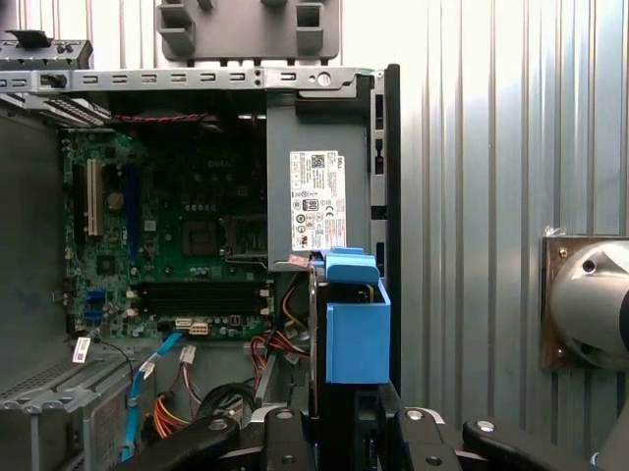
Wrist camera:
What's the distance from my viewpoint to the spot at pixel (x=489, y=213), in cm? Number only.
46.3
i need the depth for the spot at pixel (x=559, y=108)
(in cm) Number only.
46.1
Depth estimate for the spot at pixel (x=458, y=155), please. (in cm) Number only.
46.1
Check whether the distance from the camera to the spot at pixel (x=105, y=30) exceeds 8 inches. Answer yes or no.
Yes.
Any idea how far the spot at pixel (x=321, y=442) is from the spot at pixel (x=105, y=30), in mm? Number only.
521
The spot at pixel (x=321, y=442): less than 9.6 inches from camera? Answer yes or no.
Yes.
